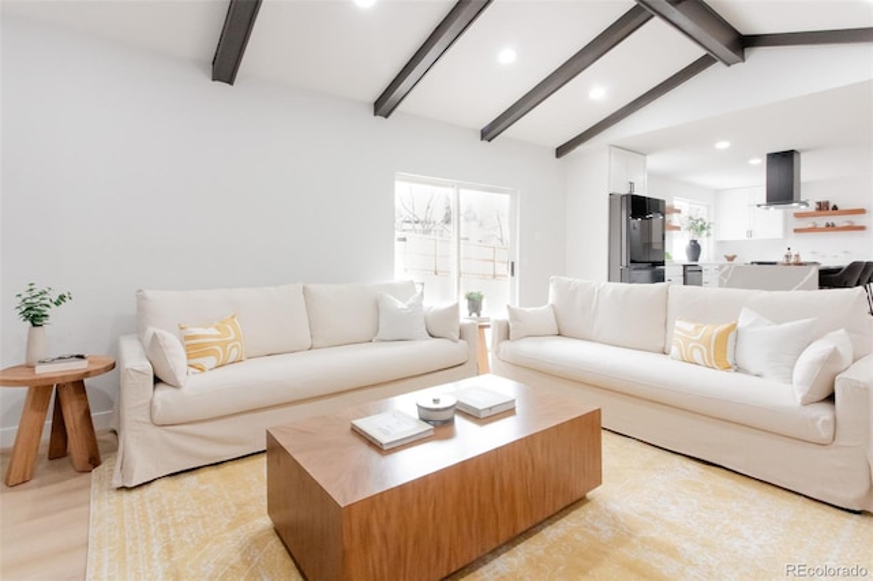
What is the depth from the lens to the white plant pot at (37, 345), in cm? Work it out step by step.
Edge pixels: (36, 325), (33, 365)
Physical size parallel to the image plane ≈ 20.4 cm
Size in the image = √((36 - 33)² + (365 - 325)²) = 40 px
Focal length ≈ 440 px
Depth = focal length × physical size / size in the image = 440 × 20.4 / 40 = 224.4 cm
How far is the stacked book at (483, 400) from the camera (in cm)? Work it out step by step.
Edge pixels: (452, 393), (513, 408)
Physical size parallel to the image plane ≈ 27.1 cm
Size in the image = √((513 - 452)² + (408 - 393)²) = 63 px
Depth = focal length × physical size / size in the image = 440 × 27.1 / 63 = 189.3 cm
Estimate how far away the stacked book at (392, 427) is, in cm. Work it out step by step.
Edge pixels: (351, 422), (433, 428)
Physical size parallel to the image plane ≈ 30.7 cm
Size in the image = √((433 - 351)² + (428 - 422)²) = 82 px
Depth = focal length × physical size / size in the image = 440 × 30.7 / 82 = 164.7 cm
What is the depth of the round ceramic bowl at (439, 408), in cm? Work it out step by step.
Edge pixels: (416, 409), (456, 409)
Physical size parallel to the image plane ≈ 15.8 cm
Size in the image = 456 - 416 = 40 px
Depth = focal length × physical size / size in the image = 440 × 15.8 / 40 = 173.8 cm
